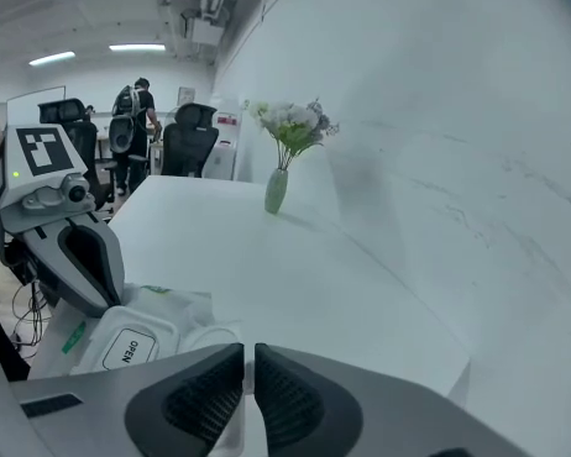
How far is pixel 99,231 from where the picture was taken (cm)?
Around 13.9 centimeters

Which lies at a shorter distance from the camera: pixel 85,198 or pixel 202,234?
Pixel 85,198

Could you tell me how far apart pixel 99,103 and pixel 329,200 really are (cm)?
Around 652.1 centimeters

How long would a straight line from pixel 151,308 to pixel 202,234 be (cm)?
Around 25.0 centimeters

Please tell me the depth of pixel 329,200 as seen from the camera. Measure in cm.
Around 67.1 centimeters

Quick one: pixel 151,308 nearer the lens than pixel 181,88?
Yes

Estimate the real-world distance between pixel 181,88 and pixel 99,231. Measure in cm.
Around 634.7 centimeters

